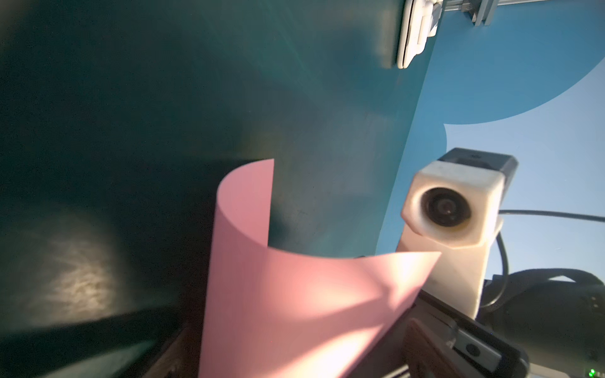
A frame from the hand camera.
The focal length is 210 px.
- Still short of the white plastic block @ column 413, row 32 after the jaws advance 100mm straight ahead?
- Yes
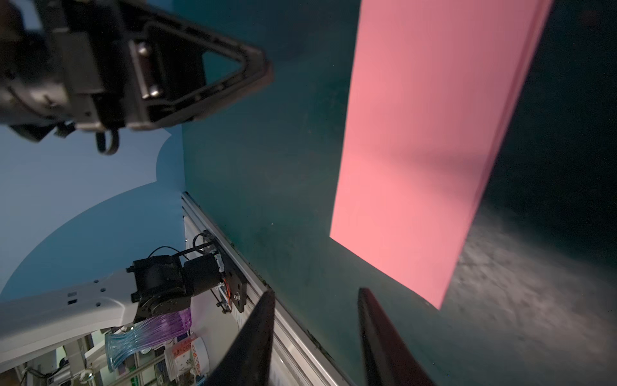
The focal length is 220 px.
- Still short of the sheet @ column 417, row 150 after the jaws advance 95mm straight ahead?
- No
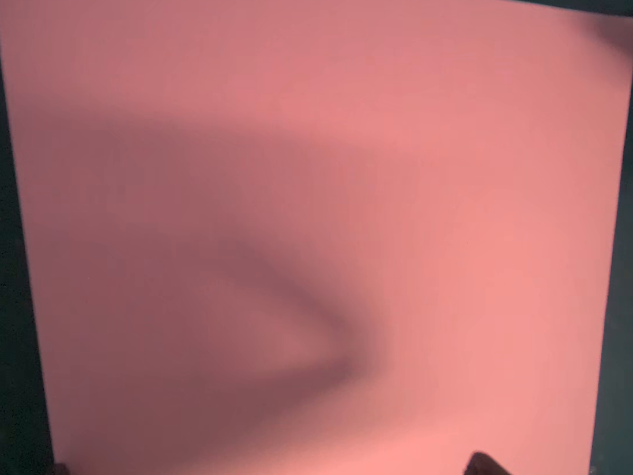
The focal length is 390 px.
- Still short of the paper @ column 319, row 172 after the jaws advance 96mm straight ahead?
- No
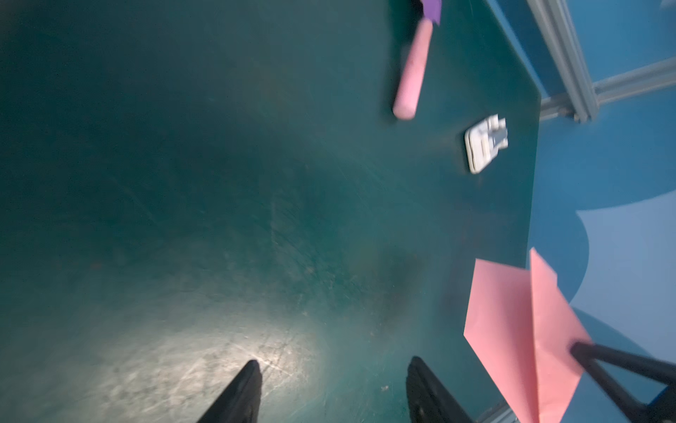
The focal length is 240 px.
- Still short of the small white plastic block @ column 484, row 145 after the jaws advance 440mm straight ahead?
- No
